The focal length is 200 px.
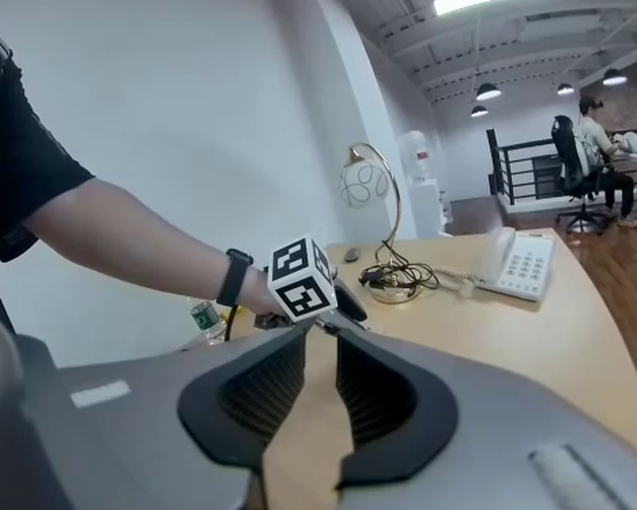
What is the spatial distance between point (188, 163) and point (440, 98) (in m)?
5.881

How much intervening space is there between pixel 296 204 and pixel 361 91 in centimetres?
82.7

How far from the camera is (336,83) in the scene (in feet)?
3.126

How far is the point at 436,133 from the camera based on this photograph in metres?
4.210

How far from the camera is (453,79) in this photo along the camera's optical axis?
3.268m

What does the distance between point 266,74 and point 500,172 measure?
401.7cm

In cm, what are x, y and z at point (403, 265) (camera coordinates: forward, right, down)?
(53.1, 22.8, 3.2)

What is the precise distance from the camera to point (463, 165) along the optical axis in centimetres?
414.6

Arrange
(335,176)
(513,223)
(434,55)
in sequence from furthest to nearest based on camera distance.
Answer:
1. (434,55)
2. (513,223)
3. (335,176)

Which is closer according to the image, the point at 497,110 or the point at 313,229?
the point at 313,229

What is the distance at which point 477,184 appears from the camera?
4.120 metres

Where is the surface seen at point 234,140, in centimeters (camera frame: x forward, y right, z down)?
(71.5, -34.0, -45.1)

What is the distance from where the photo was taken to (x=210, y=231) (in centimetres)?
67.2

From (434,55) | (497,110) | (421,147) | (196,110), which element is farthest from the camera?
(497,110)

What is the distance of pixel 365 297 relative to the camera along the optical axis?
22.62 inches

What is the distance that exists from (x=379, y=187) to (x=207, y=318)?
0.562 m

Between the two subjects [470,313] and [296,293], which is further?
[470,313]

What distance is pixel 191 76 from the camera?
1.783 feet

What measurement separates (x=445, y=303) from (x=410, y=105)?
400.1 centimetres

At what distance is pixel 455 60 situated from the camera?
257.0 centimetres

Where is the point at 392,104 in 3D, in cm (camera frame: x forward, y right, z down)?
(235.9, 105.9, -212.8)

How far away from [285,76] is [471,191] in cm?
526.9

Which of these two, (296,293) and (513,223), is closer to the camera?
(296,293)
